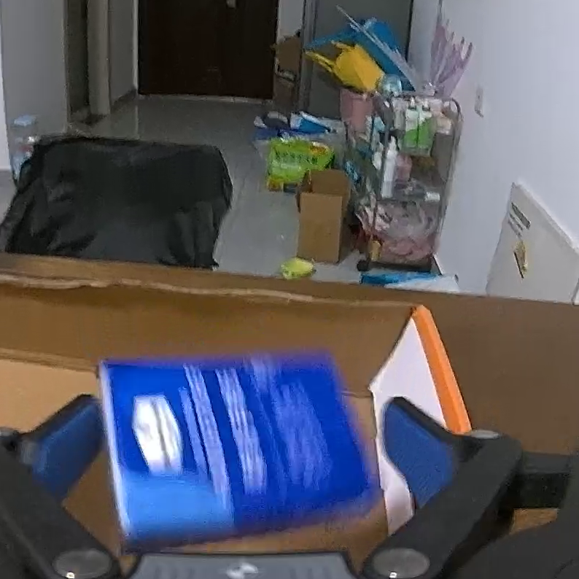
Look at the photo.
For a product photo, which of the box at column 324, row 193 or the blue tissue pack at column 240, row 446 would need the bigger light tent? Format: JSON
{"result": "the box"}
Is this statement false or true: the blue tissue pack is larger than the box at column 324, row 193 in real life? Format: JSON
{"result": "false"}
